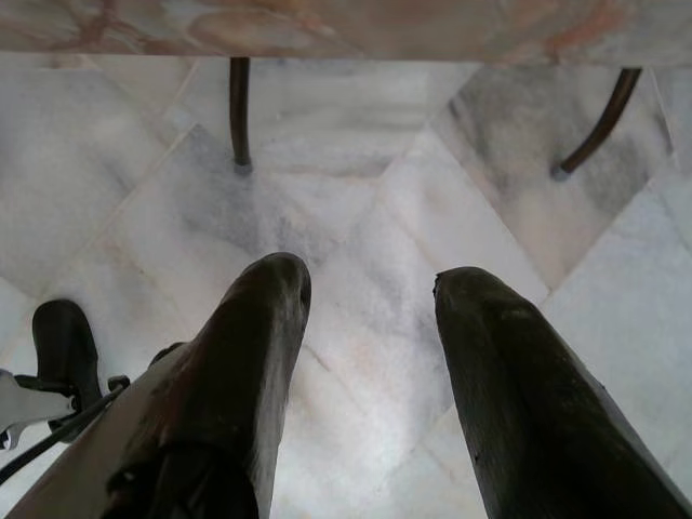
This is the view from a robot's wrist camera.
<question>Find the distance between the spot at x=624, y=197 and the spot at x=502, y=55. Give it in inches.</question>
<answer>17.3 inches</answer>
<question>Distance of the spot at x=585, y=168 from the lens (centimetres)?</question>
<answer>68.6 centimetres</answer>
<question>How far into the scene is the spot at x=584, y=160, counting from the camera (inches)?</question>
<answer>24.5 inches</answer>
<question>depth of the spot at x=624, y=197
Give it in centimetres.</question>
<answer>69.1 centimetres</answer>
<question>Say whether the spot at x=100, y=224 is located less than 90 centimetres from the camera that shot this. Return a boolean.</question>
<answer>true</answer>
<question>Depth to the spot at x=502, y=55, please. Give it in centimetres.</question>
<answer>38.8 centimetres</answer>
